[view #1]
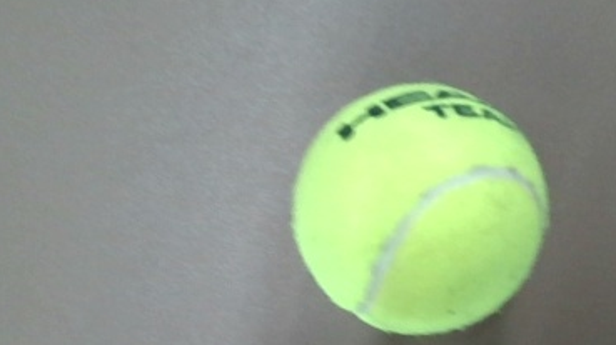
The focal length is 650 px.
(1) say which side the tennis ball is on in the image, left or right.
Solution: right
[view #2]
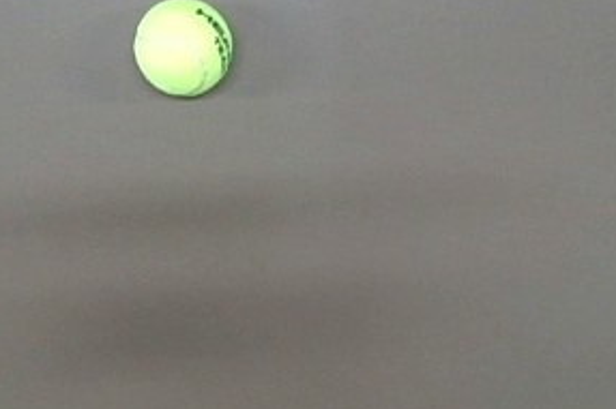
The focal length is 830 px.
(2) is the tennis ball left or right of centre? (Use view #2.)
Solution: left
